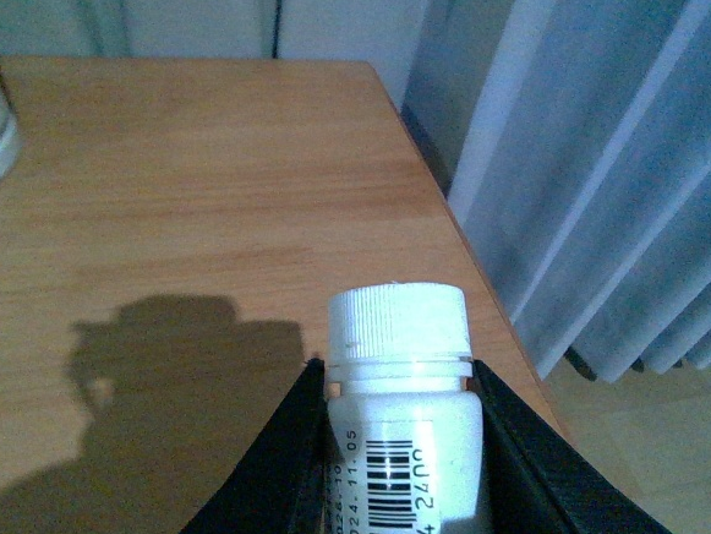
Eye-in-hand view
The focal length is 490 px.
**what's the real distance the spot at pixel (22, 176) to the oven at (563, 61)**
The camera can't see the oven from here.

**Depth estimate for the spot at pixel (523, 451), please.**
7.3 centimetres

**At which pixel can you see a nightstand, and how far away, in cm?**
(182, 178), 29.2 centimetres

